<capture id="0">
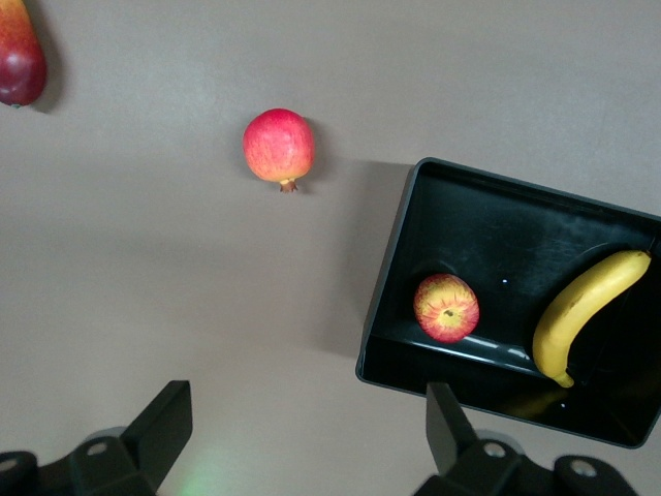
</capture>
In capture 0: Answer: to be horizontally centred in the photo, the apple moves left.
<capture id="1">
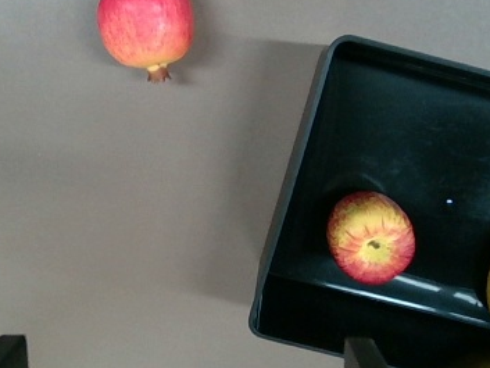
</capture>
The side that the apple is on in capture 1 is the right.
